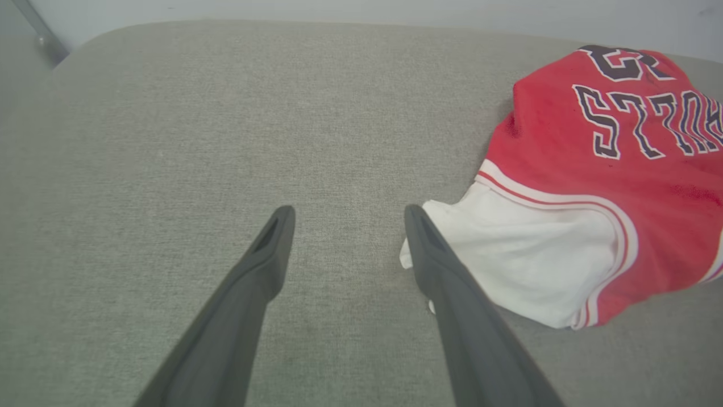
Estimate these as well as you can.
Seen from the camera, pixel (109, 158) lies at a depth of 8.3 inches.
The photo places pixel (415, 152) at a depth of 9.1 inches.
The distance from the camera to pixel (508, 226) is 6.4 inches.
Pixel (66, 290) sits 6.4 inches from the camera.
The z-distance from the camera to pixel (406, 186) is 8.4 inches.
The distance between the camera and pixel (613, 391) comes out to 6.4 inches.
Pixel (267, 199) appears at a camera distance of 7.8 inches.
